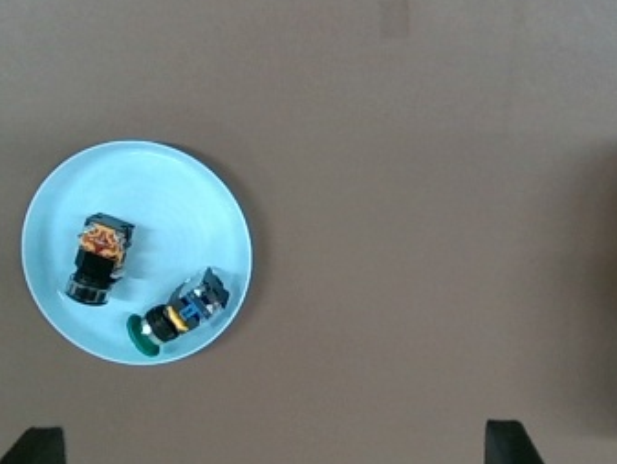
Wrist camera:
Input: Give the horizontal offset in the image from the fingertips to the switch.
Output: 165 mm to the left.
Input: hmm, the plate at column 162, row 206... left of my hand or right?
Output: Left.
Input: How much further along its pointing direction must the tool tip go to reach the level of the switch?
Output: Approximately 386 mm.
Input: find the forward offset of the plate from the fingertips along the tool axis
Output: Approximately 411 mm.
